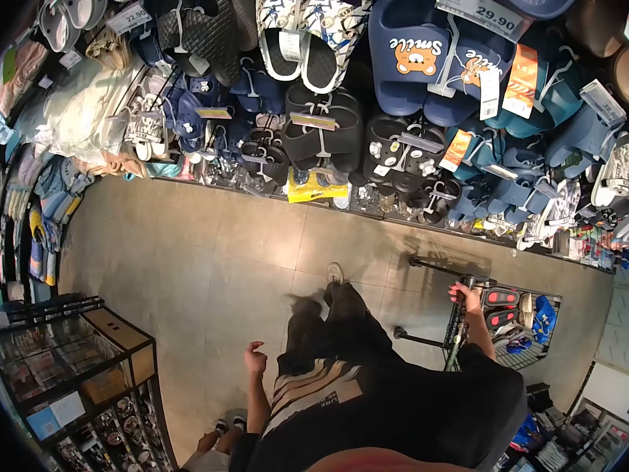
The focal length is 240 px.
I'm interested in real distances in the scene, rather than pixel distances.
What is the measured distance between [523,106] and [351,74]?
461mm

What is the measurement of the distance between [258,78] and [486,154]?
0.76 m

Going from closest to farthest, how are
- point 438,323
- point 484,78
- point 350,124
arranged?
point 484,78
point 350,124
point 438,323

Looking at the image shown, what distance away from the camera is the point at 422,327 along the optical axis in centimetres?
148.2

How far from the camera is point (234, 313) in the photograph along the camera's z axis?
1.58 m

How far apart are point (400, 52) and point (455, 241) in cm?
153.4

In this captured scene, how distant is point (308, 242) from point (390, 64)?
1.34 m

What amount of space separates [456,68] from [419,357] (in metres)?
1.83

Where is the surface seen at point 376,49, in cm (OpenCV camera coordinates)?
(8.3, -26.6, 26.0)

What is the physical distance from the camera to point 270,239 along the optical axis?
1608mm

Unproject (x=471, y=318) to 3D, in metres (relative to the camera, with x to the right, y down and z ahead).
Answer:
(0.441, 0.240, 0.554)

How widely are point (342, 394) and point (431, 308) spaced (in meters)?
1.48

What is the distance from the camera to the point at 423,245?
1.52 meters

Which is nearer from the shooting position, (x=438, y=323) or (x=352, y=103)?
(x=352, y=103)

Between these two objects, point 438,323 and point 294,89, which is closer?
point 294,89

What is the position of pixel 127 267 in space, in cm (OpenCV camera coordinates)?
(-181.4, 31.2, 179.3)

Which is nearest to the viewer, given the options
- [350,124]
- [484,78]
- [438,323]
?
[484,78]

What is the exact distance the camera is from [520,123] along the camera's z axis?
34.9cm

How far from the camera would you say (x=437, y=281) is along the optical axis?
1.48 meters

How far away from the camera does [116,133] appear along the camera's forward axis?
0.64 m

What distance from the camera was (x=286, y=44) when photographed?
1.049 feet

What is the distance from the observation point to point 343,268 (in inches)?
62.12
